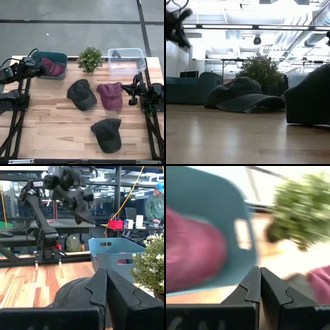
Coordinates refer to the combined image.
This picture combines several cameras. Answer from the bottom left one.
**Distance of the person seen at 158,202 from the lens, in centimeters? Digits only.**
306.8

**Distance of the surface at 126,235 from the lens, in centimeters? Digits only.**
235.3

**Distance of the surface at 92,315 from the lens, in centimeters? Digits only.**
3.4

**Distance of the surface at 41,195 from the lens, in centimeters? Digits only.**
79.1

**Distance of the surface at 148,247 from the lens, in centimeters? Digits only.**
33.3

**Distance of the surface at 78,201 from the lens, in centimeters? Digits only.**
54.4

